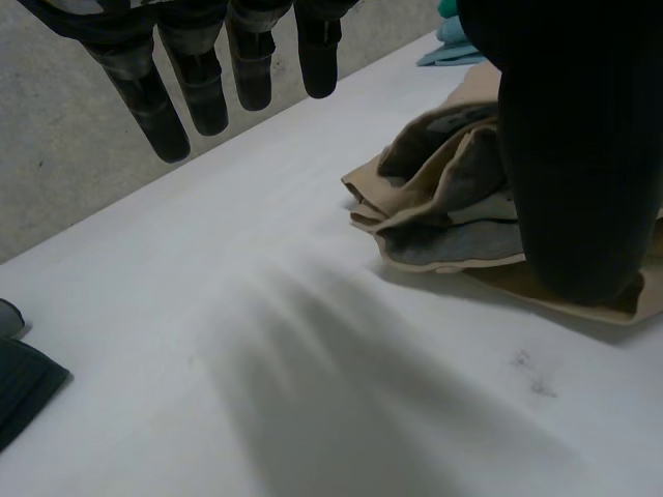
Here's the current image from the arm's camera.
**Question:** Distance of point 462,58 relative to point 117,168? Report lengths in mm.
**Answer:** 556 mm.

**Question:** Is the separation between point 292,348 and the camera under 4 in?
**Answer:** Nope.

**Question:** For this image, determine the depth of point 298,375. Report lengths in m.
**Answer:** 0.21 m.

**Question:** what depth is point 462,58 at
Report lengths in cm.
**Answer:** 56 cm.

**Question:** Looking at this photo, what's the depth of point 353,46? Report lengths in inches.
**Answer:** 32 in.

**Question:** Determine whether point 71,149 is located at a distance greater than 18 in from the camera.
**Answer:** Yep.

